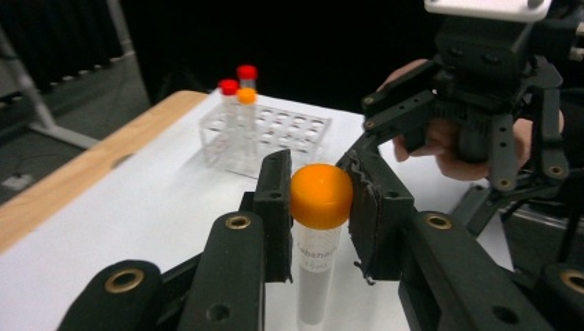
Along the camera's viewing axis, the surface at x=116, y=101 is one hundred eighty-six centimetres out.
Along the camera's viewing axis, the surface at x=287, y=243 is eight centimetres out.
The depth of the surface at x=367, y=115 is twenty-two centimetres.
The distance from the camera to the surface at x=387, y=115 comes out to twenty centimetres.
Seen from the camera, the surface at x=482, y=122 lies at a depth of nineteen centimetres.
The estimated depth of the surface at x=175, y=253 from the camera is thirty-one centimetres.
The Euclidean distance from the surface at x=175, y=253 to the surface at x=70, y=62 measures two hundred thirty-two centimetres.
